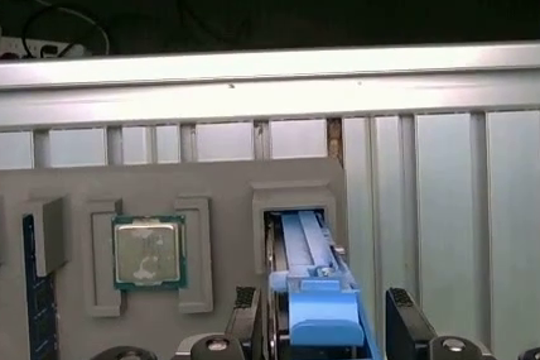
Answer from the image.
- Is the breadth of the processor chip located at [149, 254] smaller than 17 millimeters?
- Nope
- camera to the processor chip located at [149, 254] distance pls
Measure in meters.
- About 0.250 meters
